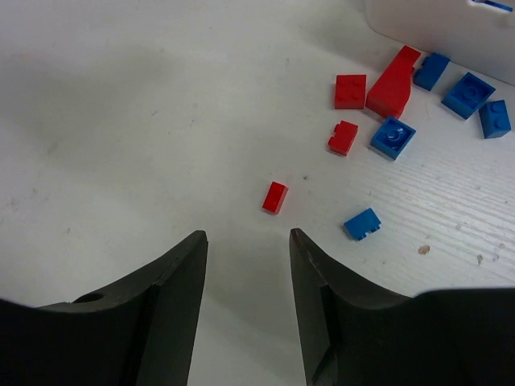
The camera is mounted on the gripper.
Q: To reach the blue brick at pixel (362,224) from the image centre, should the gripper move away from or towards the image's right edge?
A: towards
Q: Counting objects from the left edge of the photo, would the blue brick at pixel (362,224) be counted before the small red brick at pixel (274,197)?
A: no
